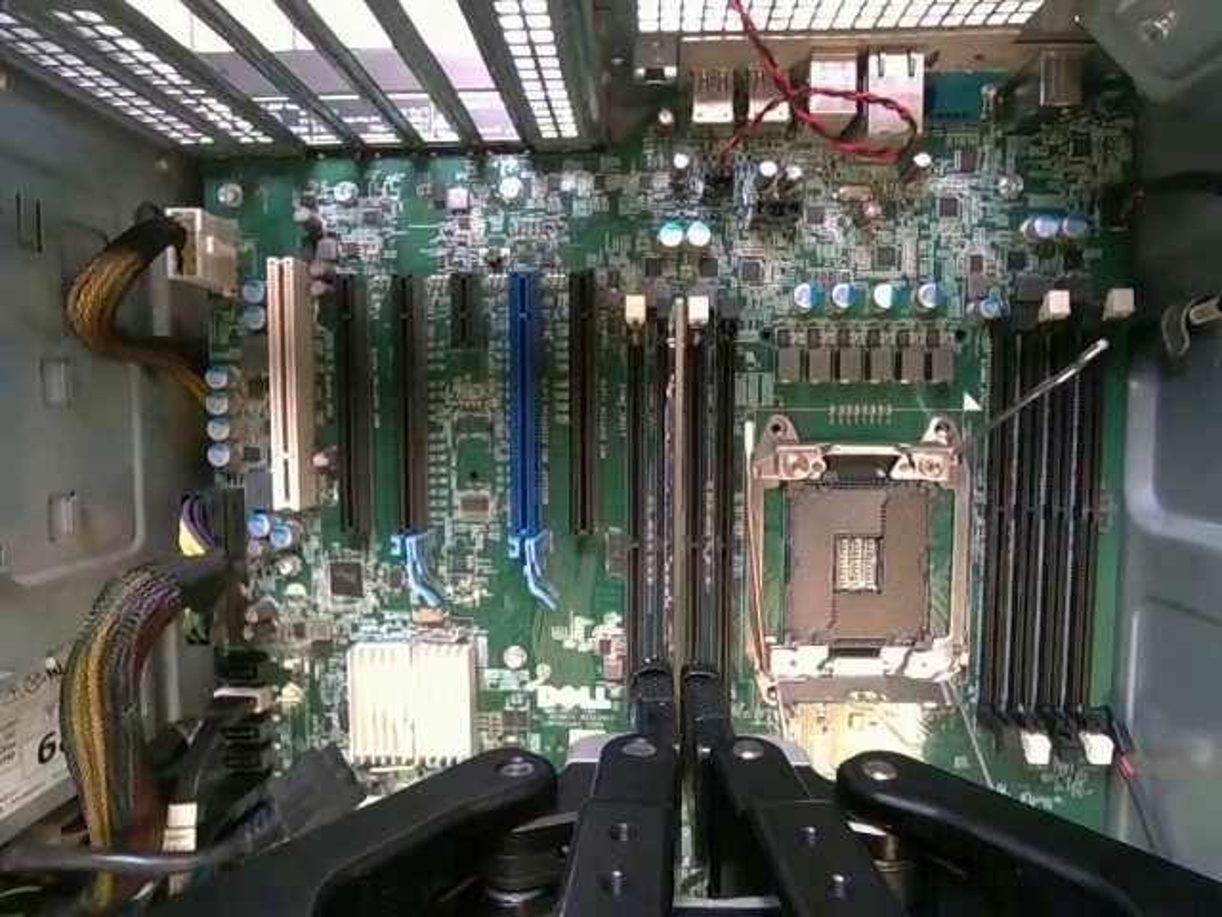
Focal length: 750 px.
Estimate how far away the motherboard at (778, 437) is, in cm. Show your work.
Real size ≈ 31.5 cm
Endpoints: (210, 412), (1121, 453)
Apparent size = √((1121 - 210)² + (453 - 412)²) = 912 px
Depth = focal length · real size / apparent size = 750 · 31.5 / 912 = 25.9 cm
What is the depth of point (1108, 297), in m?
0.238
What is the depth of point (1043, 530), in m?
0.258
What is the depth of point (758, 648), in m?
0.263
